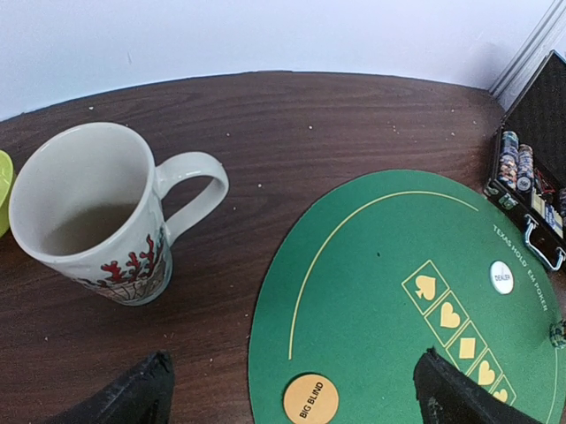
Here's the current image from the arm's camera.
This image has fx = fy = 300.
If I'm looking through this camera, how far away is the orange button at <309, 400> (cm)? Approximately 22.4 centimeters.
Give the lateral move that would center the gripper on the orange button at <309, 400>. (in cm) Right: 1.4 centimeters.
Should the gripper go up or down in the onboard camera view so it's aimed squarely at the orange button at <309, 400>? Down.
What is the remaining forward travel for the fingers to reach the patterned white mug at <89, 213> (cm)? Approximately 11.4 centimeters.
